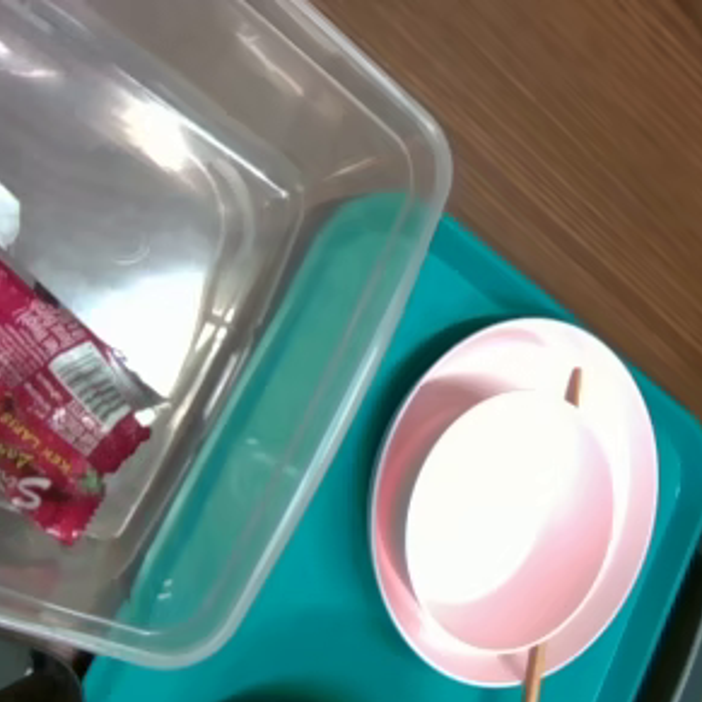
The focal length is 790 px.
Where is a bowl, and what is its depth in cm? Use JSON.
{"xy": [510, 522], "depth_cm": 40.4}
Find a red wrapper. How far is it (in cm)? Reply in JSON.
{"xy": [32, 382], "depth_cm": 26.2}
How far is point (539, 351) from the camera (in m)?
0.40
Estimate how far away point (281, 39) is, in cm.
23.2
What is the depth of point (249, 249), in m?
0.32
